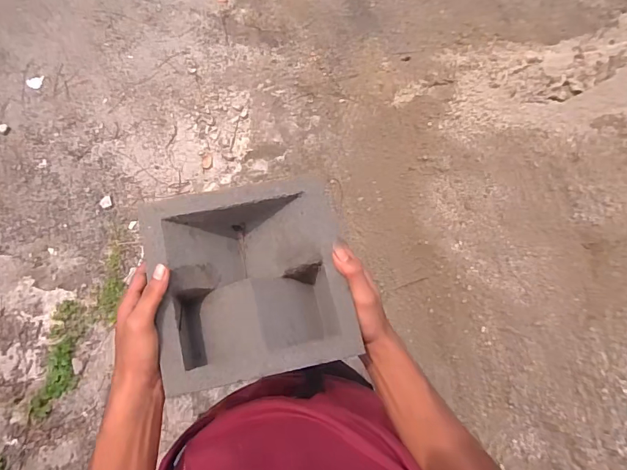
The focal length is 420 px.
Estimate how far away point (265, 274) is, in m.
0.418
